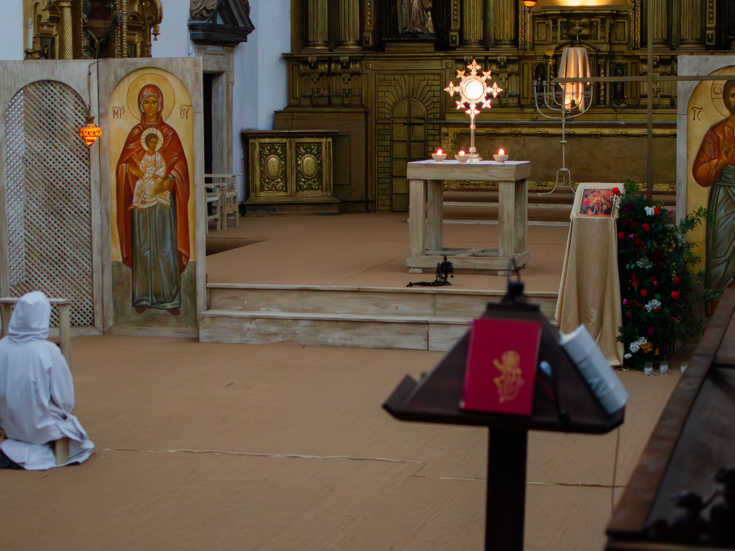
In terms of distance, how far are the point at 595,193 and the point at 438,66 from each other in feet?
27.8

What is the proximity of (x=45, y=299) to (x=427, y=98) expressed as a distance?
11337 mm

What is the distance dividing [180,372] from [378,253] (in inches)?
163

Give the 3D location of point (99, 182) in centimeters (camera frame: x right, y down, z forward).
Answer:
(-231, -80, 989)

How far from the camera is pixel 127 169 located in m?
9.80

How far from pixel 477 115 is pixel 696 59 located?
7971 millimetres

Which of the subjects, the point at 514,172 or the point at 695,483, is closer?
the point at 695,483

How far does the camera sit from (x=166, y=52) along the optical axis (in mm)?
14044

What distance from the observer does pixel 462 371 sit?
2.70 m

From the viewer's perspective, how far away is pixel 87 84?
979 centimetres

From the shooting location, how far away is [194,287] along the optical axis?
9.92 meters

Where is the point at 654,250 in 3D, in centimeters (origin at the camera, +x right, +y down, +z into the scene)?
(216, -19, 860)

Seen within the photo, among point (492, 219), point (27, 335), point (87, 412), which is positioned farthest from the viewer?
point (492, 219)

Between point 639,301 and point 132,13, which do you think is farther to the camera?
point 132,13

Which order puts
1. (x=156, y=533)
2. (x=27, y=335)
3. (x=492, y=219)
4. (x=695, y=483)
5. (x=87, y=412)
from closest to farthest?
(x=695, y=483)
(x=156, y=533)
(x=27, y=335)
(x=87, y=412)
(x=492, y=219)

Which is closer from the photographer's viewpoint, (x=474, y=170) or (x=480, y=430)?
(x=480, y=430)

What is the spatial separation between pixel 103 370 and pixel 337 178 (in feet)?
29.2

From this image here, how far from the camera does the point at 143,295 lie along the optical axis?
395 inches

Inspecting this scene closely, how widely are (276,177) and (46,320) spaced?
10.5 m

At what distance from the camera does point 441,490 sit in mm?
5759

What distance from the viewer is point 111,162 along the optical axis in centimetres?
985

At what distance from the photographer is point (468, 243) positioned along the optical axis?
13051 millimetres

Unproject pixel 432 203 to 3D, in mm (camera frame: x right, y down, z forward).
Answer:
(640, -710, 11278)
